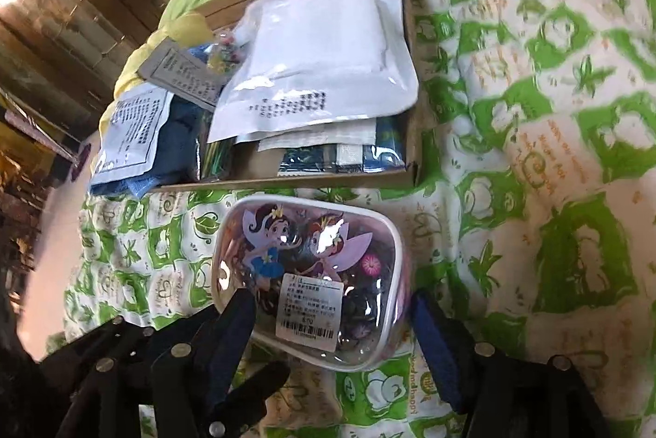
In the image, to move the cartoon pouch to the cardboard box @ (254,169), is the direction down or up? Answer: up
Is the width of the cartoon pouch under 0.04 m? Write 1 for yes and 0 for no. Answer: 0
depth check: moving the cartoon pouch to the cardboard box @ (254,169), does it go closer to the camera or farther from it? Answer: farther
